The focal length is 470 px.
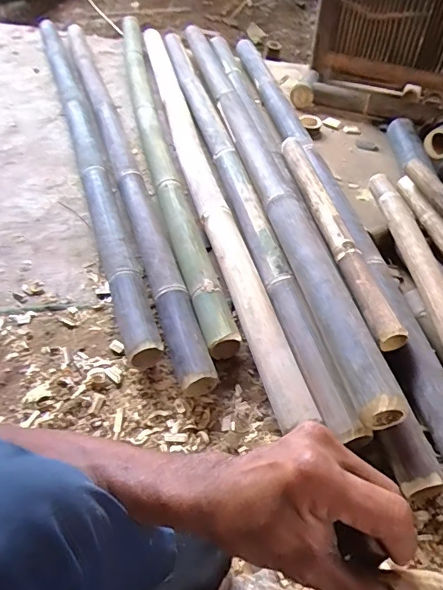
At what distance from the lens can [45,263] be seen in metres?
1.02

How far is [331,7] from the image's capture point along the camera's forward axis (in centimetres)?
140.1

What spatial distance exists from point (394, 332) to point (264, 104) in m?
0.98

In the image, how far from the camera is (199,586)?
55.3 centimetres

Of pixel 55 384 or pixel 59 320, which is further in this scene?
pixel 59 320

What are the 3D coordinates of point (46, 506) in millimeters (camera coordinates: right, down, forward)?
(-91, 111, 243)

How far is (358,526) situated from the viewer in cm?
23.8

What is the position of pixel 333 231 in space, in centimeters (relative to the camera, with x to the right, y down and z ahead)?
(23.3, -13.1, 96.4)

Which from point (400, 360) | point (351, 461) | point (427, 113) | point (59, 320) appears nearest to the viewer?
point (351, 461)

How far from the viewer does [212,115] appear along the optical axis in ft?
4.24

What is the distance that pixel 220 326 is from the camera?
0.84 metres

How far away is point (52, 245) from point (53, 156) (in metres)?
0.34

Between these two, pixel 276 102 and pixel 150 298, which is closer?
pixel 150 298

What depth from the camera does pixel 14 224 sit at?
3.563ft

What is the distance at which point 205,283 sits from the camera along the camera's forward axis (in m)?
0.90

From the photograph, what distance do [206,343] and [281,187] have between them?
40.4 cm

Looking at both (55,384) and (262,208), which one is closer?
(55,384)

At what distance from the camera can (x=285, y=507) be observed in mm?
251

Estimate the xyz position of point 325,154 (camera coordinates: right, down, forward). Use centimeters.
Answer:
(29.2, -39.2, 130.2)

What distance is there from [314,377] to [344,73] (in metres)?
1.15

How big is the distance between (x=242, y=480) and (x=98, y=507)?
0.292 feet

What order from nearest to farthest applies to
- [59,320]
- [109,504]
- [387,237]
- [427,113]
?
[109,504] → [59,320] → [387,237] → [427,113]

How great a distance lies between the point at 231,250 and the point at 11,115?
0.88m
